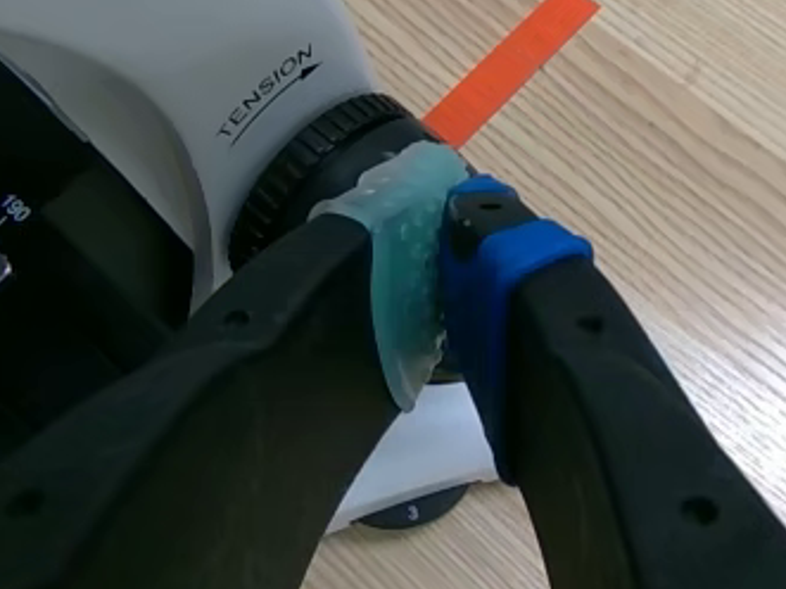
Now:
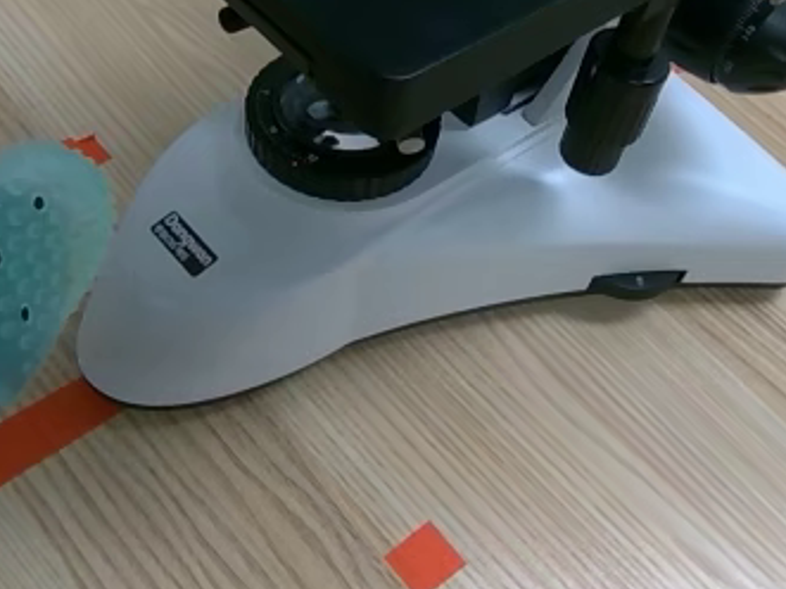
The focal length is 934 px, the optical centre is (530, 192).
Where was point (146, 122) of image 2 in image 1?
out of view
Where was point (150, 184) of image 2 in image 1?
out of view
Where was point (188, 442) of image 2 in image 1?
out of view
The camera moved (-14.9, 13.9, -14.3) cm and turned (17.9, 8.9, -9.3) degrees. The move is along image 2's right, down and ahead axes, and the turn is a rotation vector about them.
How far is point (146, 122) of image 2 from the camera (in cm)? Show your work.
In image 1: out of view, so can't triangulate
Depth ≈ 40.0 cm
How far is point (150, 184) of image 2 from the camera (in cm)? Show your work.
In image 1: out of view, so can't triangulate
Depth ≈ 31.0 cm
